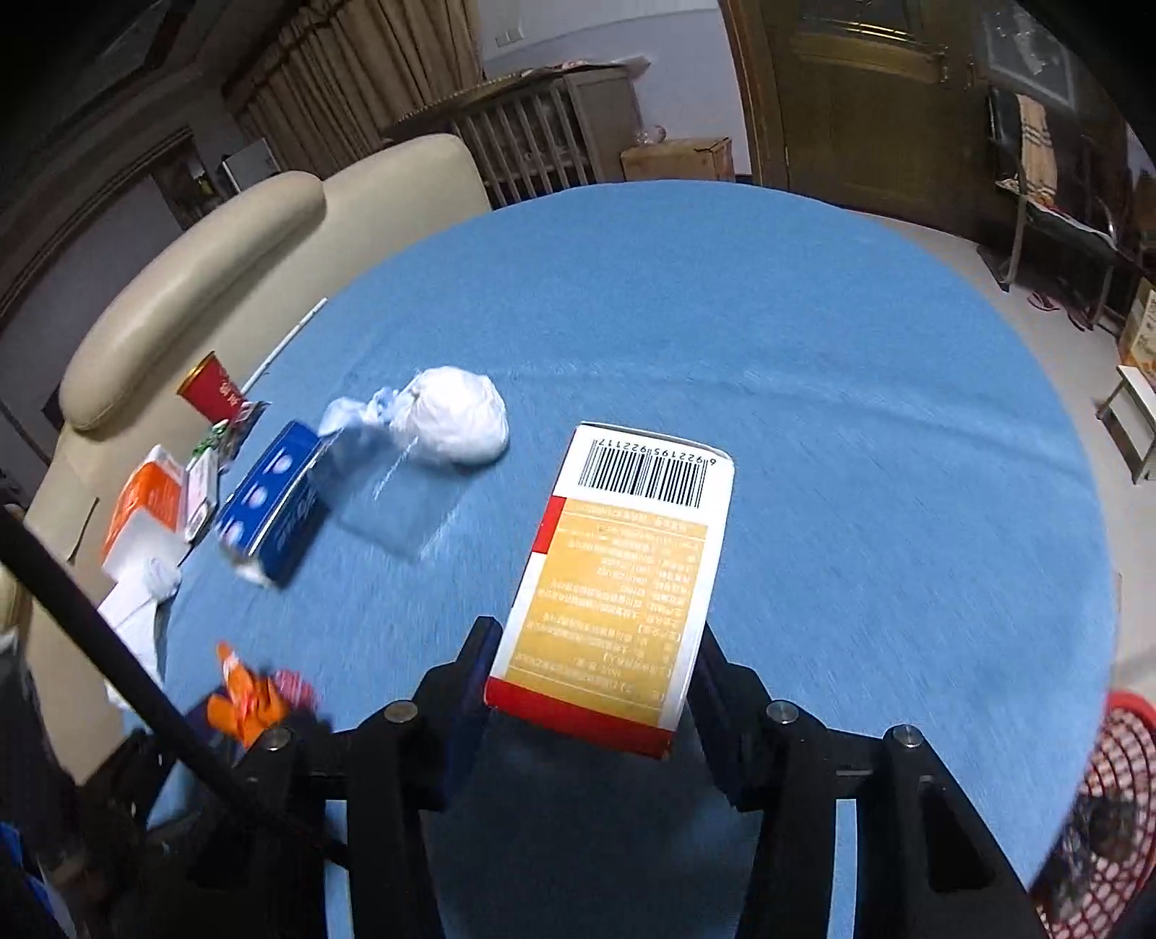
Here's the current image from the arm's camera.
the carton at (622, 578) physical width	41 millimetres
